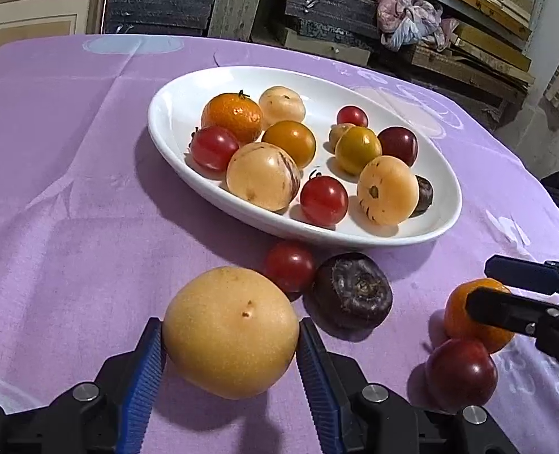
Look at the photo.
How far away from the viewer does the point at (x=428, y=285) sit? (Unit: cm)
About 22.4 centimeters from the camera.
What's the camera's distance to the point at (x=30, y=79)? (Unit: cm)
Roughly 31.7 centimeters from the viewpoint.
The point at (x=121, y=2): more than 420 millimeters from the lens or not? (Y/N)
Y
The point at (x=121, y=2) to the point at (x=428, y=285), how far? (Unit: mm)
approx 1331 millimeters
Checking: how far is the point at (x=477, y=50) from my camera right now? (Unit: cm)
Estimated at 117.1 centimeters.
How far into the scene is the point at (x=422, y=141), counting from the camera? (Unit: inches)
The point at (x=422, y=141) sits about 12.7 inches away.
